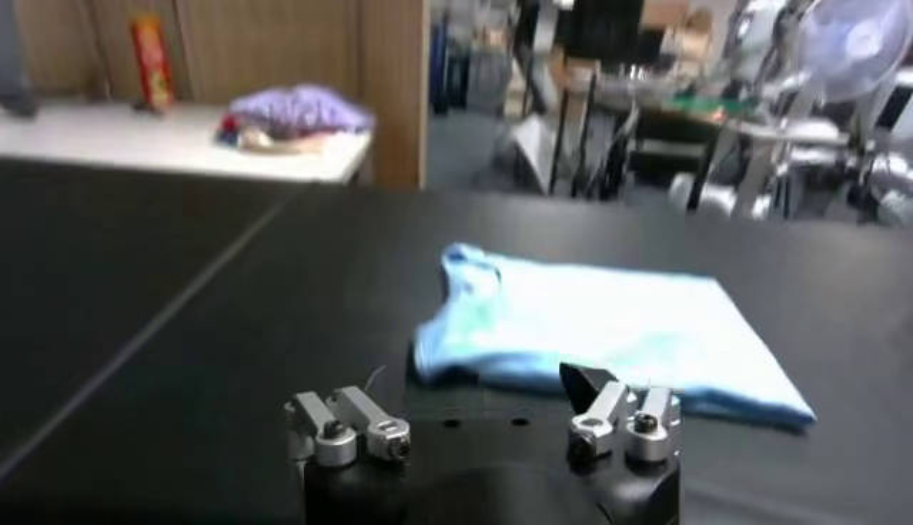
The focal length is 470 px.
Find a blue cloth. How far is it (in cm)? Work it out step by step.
Position in the image: (654, 327)
Edges: (439, 312), (769, 353)
Size in the image = sqrt((769 - 439)^2 + (353 - 312)^2) = 333 px
Actual size: about 28.4 cm
Distance = focal length * actual size / size in the image = 470 * 28.4 / 333 = 40.1 cm
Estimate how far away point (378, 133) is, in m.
1.315
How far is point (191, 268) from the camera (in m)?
0.472
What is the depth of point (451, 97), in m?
6.393
